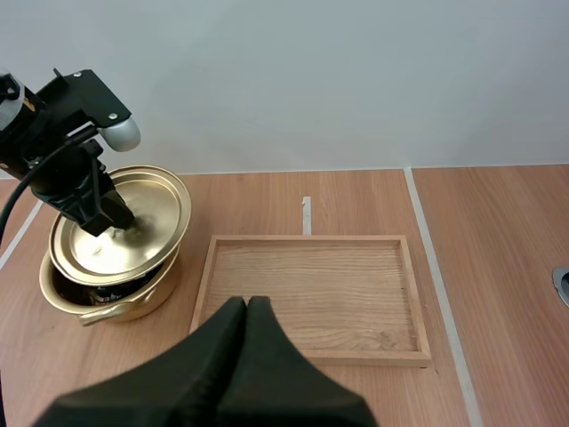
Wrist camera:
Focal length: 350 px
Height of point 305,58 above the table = 189 millimeters.
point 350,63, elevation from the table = 181 millimeters.
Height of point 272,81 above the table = 161 millimeters.
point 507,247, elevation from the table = 0 millimeters.
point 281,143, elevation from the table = 58 millimeters.
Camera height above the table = 397 millimeters.
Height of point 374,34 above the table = 215 millimeters.
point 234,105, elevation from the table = 128 millimeters.
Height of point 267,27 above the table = 230 millimeters.
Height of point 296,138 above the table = 65 millimeters.
